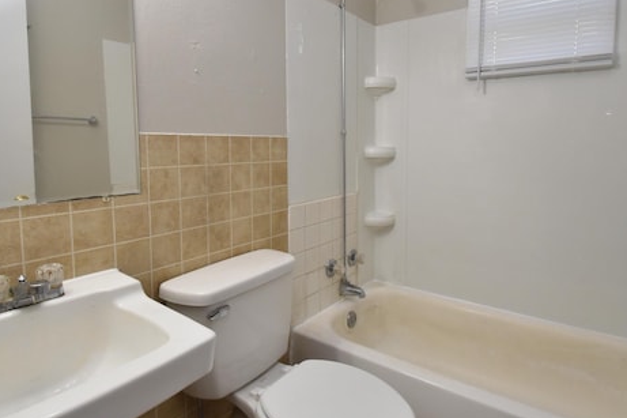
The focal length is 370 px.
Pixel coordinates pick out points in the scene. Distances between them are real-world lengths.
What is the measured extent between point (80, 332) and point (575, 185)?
1813 millimetres

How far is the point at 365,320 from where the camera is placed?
1940 mm

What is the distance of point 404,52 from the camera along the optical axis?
1.90 meters

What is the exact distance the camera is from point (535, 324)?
1659mm

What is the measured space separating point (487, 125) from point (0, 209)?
5.85ft

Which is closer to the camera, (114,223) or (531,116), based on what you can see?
(114,223)

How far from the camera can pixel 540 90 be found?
155cm

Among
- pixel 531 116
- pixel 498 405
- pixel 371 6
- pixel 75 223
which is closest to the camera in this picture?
pixel 75 223

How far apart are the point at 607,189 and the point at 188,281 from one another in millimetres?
1638

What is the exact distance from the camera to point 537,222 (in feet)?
5.40

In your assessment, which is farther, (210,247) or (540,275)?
(540,275)

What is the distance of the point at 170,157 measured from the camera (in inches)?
45.0

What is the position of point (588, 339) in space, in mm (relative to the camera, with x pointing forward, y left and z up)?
(1543, -1154, -543)

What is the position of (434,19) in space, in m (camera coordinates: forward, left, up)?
(1.78, -0.61, 0.95)

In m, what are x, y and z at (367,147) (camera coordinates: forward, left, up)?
(2.00, -0.30, 0.34)

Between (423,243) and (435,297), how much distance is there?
29 centimetres

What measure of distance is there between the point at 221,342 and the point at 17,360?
0.46 m

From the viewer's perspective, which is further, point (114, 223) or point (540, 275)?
point (540, 275)

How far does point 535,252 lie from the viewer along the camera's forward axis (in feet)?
5.49

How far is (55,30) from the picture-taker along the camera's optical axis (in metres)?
0.93

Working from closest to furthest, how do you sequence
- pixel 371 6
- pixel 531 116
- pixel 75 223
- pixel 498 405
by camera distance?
pixel 75 223 → pixel 498 405 → pixel 531 116 → pixel 371 6

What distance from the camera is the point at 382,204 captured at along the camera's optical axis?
212 cm

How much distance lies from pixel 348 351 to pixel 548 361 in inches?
35.4
